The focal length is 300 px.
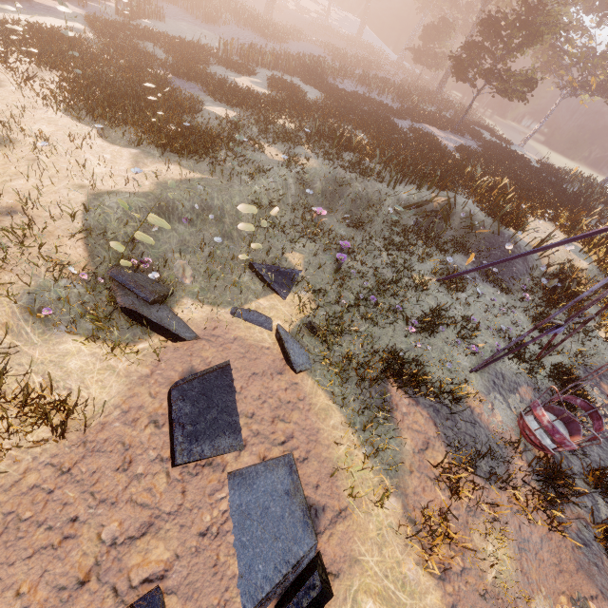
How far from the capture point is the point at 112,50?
14.1 m

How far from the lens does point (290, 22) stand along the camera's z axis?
5288cm

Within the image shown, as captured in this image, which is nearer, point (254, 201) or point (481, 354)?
point (481, 354)

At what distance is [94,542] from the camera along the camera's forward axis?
3.80 metres

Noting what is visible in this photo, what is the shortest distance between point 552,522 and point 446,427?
2.38 m

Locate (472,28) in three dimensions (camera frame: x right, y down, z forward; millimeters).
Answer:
(18998, -31093, 34250)

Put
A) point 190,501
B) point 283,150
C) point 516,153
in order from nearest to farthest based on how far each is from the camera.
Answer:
point 190,501
point 283,150
point 516,153

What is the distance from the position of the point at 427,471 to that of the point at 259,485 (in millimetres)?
3201

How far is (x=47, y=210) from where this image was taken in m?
6.31

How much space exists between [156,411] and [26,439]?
1.64 m

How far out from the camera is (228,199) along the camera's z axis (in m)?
8.47

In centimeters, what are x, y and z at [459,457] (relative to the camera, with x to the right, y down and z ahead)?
(313, 309, 612)

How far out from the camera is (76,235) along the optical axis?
626cm

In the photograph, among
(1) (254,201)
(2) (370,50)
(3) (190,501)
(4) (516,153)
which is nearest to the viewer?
(3) (190,501)

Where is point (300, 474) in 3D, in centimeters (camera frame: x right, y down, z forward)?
(-6, 283, 504)

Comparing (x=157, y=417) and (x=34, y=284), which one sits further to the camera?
(x=34, y=284)

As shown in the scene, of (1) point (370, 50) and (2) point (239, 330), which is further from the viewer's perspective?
(1) point (370, 50)

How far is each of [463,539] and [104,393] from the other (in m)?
6.43

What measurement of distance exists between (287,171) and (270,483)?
9583 millimetres

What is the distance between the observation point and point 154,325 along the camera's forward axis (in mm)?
5816

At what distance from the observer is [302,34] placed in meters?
48.1

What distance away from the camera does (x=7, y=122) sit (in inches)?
316

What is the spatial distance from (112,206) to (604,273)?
18635 millimetres
